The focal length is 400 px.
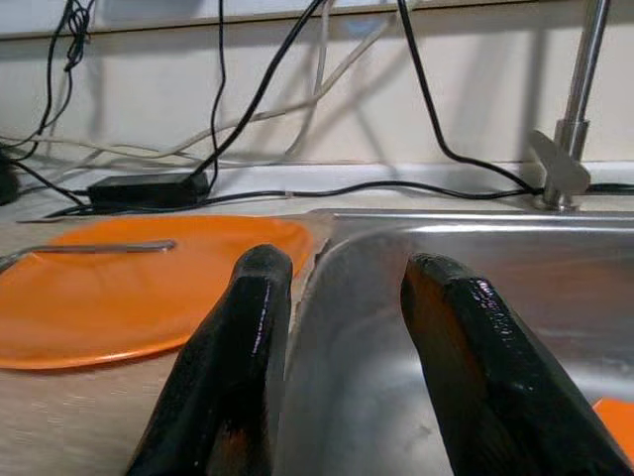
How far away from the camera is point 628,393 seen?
0.390m

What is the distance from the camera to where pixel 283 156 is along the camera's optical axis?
499 millimetres

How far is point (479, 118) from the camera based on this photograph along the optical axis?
0.452 m

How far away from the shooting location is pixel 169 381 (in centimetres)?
6.1

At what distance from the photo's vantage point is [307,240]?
31.3 cm

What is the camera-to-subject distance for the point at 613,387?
39.5 centimetres

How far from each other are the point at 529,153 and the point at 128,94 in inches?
19.48

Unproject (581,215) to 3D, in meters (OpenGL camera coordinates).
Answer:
(0.260, 0.016, -0.390)

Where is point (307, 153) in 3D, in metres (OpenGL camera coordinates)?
(-0.014, 0.098, -0.495)

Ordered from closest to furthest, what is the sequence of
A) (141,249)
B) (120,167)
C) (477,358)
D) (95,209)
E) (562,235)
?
(477,358), (141,249), (562,235), (95,209), (120,167)

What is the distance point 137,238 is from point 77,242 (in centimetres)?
5.0

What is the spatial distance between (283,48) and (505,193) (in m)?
0.290

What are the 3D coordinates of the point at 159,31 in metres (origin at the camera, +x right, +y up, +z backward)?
(-0.187, 0.236, -0.463)

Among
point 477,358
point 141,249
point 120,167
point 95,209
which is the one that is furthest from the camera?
point 120,167

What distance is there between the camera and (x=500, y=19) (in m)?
0.412

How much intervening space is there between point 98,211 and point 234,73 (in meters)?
0.225

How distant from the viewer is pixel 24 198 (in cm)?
52.3

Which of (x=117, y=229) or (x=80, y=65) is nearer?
(x=117, y=229)

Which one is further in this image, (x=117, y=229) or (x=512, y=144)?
(x=512, y=144)

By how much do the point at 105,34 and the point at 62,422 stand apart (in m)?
0.468

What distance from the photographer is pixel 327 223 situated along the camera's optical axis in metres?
0.369

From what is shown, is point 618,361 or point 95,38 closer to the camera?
point 618,361

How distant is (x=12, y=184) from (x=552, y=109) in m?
0.683
